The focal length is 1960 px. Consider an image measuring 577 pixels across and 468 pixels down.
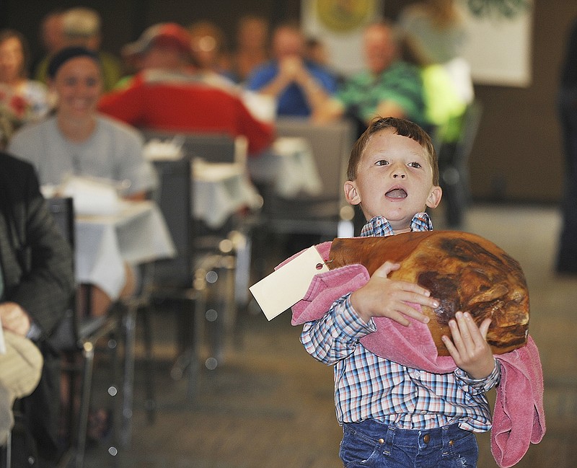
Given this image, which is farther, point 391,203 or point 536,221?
point 536,221

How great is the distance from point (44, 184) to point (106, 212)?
104 centimetres

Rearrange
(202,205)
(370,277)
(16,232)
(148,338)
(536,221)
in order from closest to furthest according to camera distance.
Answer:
(370,277) < (16,232) < (148,338) < (202,205) < (536,221)

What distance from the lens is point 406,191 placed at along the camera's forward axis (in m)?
3.23

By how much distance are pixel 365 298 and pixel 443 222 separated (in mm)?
16860

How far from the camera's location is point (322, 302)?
3086 mm

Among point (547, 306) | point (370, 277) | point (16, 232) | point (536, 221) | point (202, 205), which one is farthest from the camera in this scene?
point (536, 221)

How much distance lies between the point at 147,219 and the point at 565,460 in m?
1.75

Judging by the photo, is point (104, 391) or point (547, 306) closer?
point (104, 391)

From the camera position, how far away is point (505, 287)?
290 centimetres

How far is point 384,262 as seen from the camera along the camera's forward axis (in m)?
2.98

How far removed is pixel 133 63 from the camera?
40.1 feet

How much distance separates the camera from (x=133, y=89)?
10992mm

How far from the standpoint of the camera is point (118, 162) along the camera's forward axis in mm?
8039

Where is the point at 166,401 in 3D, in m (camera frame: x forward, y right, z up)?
(8.11, -0.51, -0.69)

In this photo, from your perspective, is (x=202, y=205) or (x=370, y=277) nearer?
(x=370, y=277)

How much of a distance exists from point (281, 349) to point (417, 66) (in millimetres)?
8629

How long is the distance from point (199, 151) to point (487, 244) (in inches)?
282

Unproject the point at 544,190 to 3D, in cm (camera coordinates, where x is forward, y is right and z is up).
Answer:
(2392, 313, 53)

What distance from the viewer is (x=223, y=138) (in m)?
10.0

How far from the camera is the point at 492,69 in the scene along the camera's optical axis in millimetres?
23594

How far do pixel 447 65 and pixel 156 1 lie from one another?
3.77 metres

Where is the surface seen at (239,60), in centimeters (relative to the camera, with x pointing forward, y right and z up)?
(2059, -52, 183)
